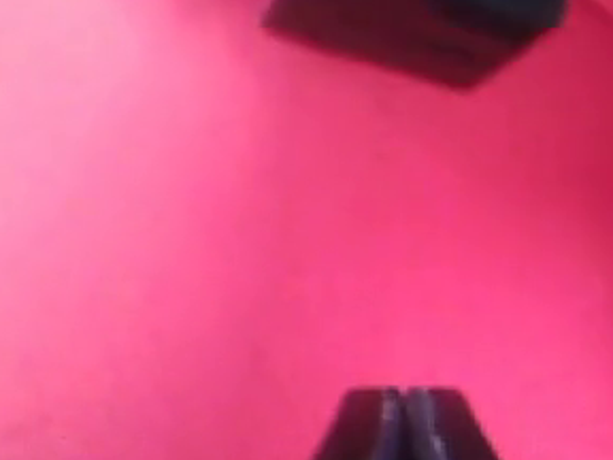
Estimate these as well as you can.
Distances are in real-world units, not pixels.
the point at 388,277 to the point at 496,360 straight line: 0.02 metres
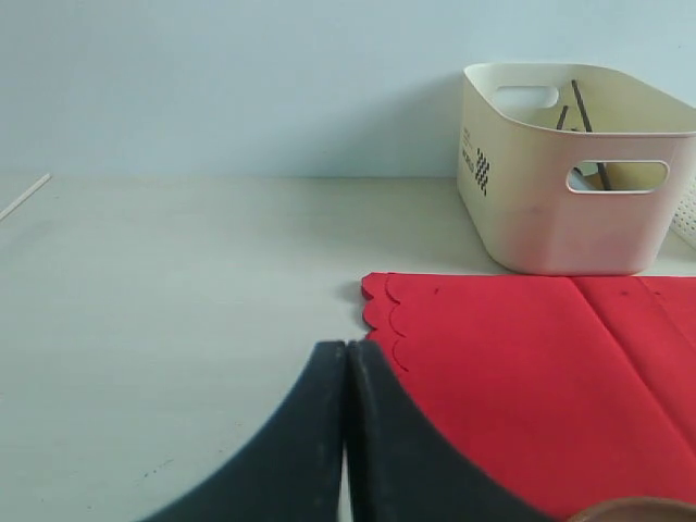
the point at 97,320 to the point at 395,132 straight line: 0.38 metres
